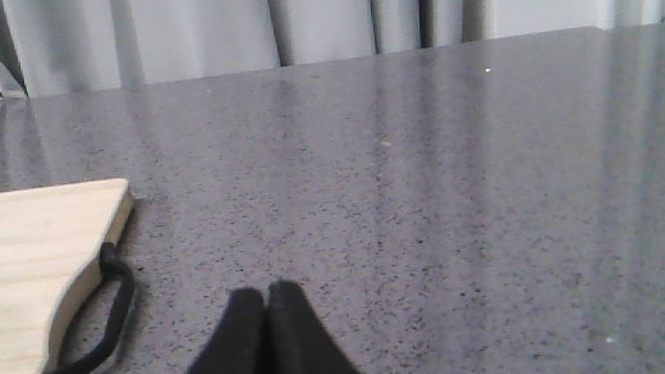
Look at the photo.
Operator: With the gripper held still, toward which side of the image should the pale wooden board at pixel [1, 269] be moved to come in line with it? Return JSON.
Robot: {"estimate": "right"}
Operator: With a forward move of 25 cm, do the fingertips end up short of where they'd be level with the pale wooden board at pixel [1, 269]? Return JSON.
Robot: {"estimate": false}
